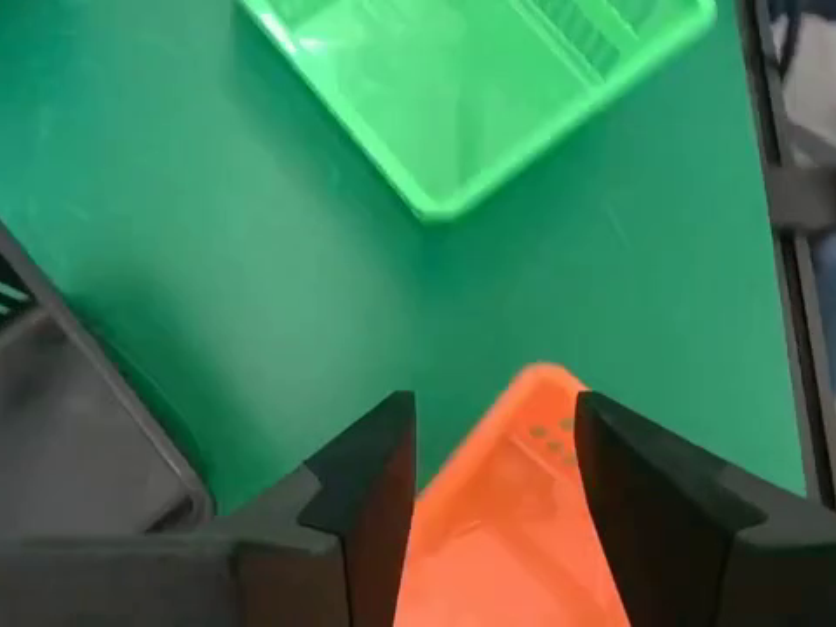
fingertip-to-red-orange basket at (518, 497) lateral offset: Right 1.7 centimeters.
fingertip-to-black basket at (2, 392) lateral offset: Left 16.3 centimeters.
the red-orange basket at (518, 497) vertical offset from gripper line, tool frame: Down 7.7 centimeters.
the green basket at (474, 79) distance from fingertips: 16.5 centimeters.
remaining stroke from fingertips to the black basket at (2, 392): 7.6 centimeters.
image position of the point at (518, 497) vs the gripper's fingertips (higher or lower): Lower.
